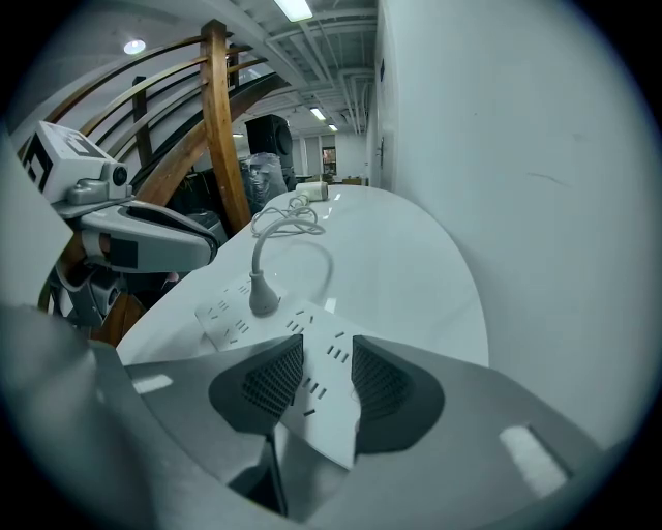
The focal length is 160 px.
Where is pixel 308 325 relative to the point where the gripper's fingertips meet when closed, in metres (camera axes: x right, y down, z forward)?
(-0.010, 0.001, 0.021)

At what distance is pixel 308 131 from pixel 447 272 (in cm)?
520.3

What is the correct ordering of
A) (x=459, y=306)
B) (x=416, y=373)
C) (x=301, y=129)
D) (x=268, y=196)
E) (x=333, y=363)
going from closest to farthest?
(x=416, y=373)
(x=333, y=363)
(x=459, y=306)
(x=268, y=196)
(x=301, y=129)

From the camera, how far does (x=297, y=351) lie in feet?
0.32

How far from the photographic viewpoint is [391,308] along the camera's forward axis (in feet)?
0.55

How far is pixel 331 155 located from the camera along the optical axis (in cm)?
405.5

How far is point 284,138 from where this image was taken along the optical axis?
200.5 cm

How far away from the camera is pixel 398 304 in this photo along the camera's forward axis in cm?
17.2

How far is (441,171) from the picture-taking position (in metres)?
0.31

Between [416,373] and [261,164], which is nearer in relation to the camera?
[416,373]

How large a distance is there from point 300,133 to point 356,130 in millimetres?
1596

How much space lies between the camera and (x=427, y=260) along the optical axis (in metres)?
0.23

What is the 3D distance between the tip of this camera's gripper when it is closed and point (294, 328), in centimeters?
2.9

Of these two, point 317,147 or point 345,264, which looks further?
point 317,147

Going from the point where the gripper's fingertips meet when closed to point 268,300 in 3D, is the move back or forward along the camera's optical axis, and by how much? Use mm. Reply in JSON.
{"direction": "forward", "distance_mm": 32}

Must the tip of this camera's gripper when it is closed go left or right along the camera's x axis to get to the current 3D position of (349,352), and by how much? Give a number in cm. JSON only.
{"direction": "right", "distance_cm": 2.2}

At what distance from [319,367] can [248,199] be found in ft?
5.78

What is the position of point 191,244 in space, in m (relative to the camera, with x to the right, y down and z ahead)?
(-0.092, -0.012, 0.086)

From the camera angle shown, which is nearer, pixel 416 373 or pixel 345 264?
pixel 416 373

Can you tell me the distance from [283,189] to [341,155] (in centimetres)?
328.9

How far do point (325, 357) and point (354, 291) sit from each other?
0.10 m

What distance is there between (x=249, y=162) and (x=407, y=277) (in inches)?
66.03

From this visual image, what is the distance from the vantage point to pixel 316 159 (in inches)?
161.59

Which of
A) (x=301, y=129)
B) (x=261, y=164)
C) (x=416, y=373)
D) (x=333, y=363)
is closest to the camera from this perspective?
(x=416, y=373)

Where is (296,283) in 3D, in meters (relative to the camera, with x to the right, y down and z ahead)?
(-0.045, 0.030, 0.215)

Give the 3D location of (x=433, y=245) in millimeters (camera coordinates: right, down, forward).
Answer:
(200, -30, 265)

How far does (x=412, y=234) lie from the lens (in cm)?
30.8
